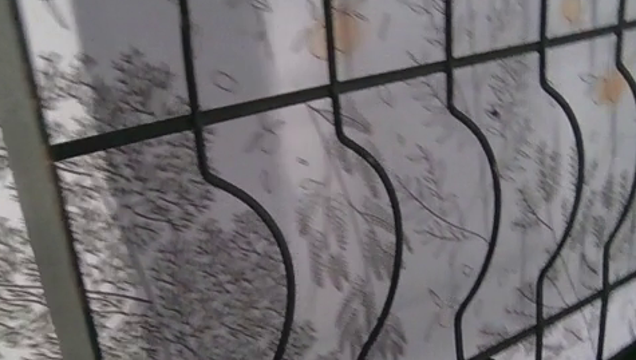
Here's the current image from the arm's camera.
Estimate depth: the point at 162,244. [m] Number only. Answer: 0.141
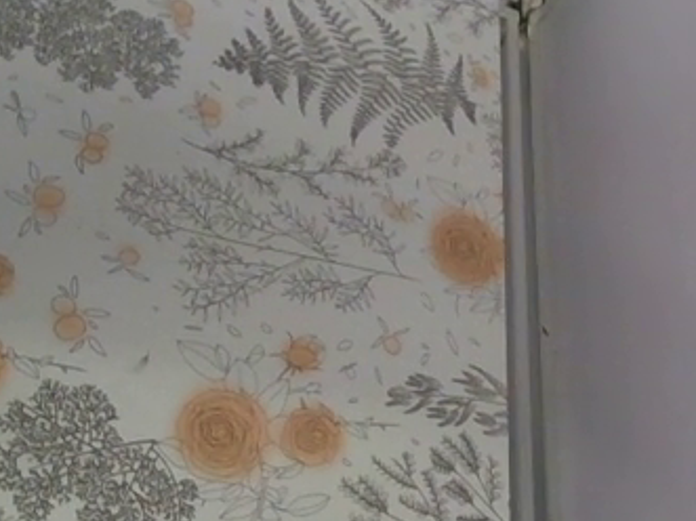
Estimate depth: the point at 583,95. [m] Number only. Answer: 0.572
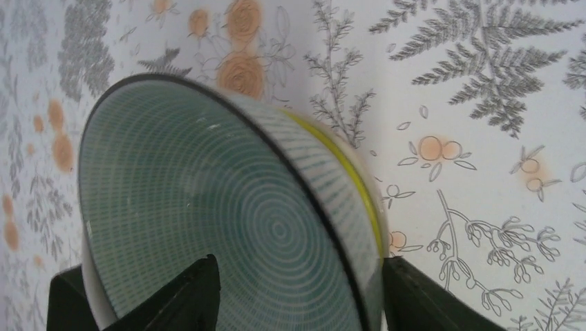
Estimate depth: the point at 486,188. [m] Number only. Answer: 0.148
